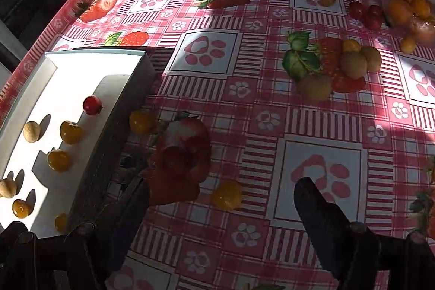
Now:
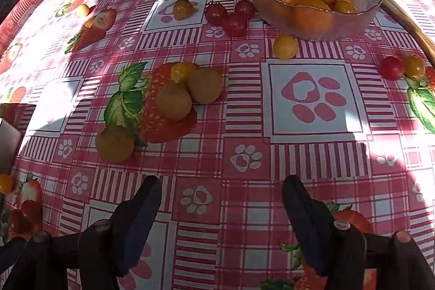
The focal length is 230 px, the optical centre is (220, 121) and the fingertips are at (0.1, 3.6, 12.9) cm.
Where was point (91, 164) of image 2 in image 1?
[280, 104]
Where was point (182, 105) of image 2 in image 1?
[363, 69]
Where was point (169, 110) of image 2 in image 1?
[355, 69]
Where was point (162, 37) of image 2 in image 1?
[315, 16]
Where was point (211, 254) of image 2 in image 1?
[389, 171]
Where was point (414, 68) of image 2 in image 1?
out of view
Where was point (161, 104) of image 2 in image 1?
[345, 65]
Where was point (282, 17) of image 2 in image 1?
[404, 24]
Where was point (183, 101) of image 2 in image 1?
[364, 67]
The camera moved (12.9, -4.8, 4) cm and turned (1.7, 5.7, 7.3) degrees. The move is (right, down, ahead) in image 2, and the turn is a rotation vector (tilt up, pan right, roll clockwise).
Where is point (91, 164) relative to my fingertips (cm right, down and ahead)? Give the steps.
In image 1: (280, 104)
Lens distortion: too large to triangulate
Depth ≈ 15.5 cm
Right of the camera ≈ -10.0 cm
Down from the camera ≈ 3.3 cm
Offset = (right, down, depth) - fingertips = (-10.0, 3.3, 15.5) - (0.1, 3.6, 12.9) = (-10.1, -0.3, 2.6) cm
Would closing now pinch that exact spot? no
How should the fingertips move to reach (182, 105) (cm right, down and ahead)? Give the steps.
In image 1: (363, 69)
Lens distortion: too large to triangulate
Depth ≈ 14.8 cm
Right of the camera = (x - centre x) · depth / focal length = (182 - 220) · 14.8 / 230 = -2.4 cm
Down from the camera = (y - centre y) · depth / focal length = (105 - 121) · 14.8 / 230 = -1.0 cm
Offset = (right, down, depth) - fingertips = (-2.4, -1.0, 14.8) - (0.1, 3.6, 12.9) = (-2.5, -4.6, 1.9) cm
Would closing now pinch that exact spot? no
